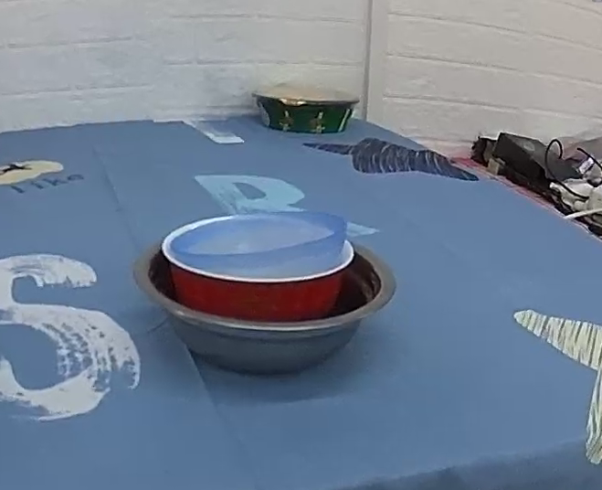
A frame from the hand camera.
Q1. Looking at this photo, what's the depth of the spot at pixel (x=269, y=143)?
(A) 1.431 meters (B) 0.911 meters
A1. B

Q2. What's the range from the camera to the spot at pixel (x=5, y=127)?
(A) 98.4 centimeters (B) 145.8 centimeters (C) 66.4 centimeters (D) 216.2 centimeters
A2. A

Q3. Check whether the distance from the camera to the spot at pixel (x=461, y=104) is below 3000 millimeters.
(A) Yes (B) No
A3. A

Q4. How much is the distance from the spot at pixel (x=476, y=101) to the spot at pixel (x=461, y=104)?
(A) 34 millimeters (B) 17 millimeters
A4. A

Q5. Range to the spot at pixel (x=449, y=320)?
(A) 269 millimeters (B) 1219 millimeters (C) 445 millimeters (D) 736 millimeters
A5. C

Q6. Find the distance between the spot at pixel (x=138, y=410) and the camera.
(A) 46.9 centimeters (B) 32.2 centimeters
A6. B

